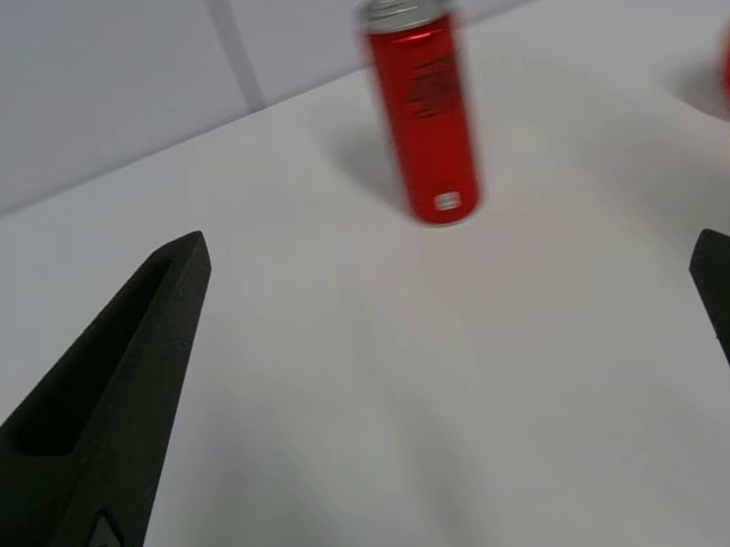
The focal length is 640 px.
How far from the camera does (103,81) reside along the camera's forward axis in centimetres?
55.1

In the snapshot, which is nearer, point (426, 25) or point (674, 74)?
point (426, 25)

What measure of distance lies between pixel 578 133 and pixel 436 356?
0.23 metres

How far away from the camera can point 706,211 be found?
394 millimetres

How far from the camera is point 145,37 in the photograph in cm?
53.8

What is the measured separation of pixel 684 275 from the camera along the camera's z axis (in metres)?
0.36

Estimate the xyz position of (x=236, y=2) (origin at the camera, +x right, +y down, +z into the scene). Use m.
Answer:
(-0.106, -0.226, 0.545)

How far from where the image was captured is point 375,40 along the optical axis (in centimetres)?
35.2

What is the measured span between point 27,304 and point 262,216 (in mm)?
185

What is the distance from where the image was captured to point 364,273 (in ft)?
1.42

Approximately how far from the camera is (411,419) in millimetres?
342

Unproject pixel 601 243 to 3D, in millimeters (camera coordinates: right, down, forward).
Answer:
(151, -19, 398)

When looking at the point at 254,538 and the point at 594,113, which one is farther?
the point at 594,113

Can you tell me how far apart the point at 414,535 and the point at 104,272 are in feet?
1.06

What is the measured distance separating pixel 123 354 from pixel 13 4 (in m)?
0.51

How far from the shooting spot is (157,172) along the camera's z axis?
57.9 cm

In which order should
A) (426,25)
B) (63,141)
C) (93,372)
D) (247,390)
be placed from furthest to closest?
(63,141), (247,390), (426,25), (93,372)

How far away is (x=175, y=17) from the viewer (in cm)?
53.5

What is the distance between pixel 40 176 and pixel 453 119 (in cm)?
39.6

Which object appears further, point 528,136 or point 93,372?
point 528,136

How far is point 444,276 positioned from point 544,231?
75 millimetres

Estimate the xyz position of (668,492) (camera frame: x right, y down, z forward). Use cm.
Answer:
(13.9, 10.0, 28.0)

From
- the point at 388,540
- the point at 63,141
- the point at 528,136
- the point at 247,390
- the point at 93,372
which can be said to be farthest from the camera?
the point at 63,141
